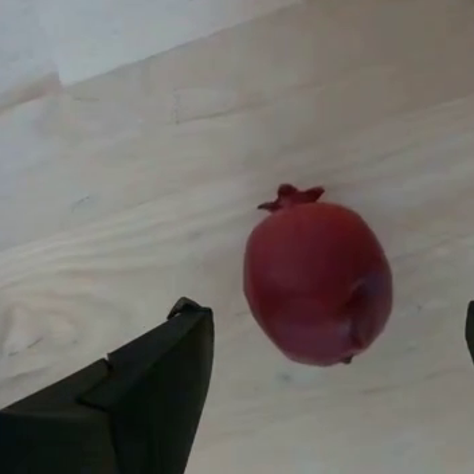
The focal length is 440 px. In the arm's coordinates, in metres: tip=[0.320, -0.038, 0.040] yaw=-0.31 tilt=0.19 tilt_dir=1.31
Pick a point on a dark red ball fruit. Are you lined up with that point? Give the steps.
Dark red ball fruit: pixel (316, 279)
Spot straight below the gripper: (336, 303)
Gap right in the picture ≈ -0.005 m
Gap up in the picture ≈ 0.007 m
Picture right, in the arm's axes = (cos(yaw), sin(yaw)) = (cos(-0.31), sin(-0.31)) = (0.952, -0.305)
Picture up, in the arm's axes = (-sin(yaw), cos(yaw)) = (0.305, 0.952)
Move = gap right · picture right + gap up · picture up = -0.005 · (0.952, -0.305) + 0.007 · (0.305, 0.952) = (-0.003, 0.008) m
Goal = tip + move = (0.320, -0.038) + (-0.003, 0.008) = (0.317, -0.030) m
Length of the move = √((-0.003)² + 0.008²) = 0.009 m
Lined up (within 0.02 m)? 0.009 < 0.02, so yes
